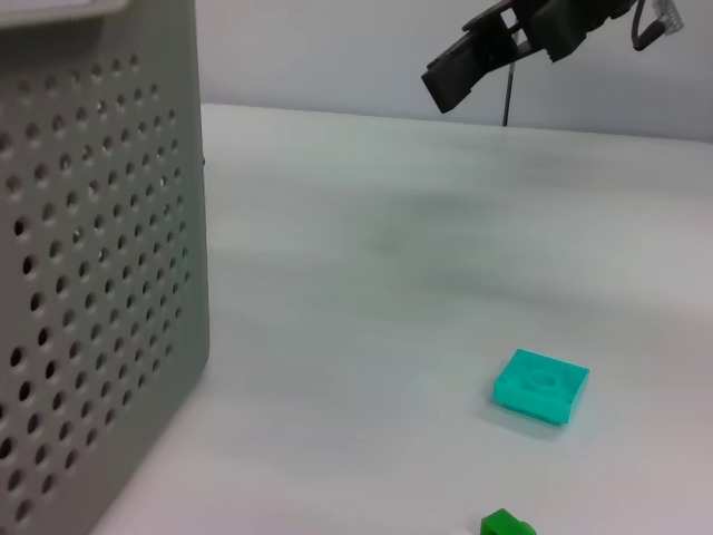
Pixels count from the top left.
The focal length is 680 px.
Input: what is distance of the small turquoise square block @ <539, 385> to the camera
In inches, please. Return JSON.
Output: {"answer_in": 11.2}
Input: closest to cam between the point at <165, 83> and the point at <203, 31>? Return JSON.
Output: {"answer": "point at <165, 83>"}
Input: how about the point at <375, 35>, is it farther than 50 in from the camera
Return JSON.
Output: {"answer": false}
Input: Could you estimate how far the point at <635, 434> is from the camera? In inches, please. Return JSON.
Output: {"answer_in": 10.7}
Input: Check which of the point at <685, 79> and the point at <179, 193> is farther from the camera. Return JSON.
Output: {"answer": "point at <685, 79>"}
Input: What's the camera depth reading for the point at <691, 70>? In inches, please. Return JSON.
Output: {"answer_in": 26.9}
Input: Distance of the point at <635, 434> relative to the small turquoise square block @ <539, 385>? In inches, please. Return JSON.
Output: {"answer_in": 1.6}
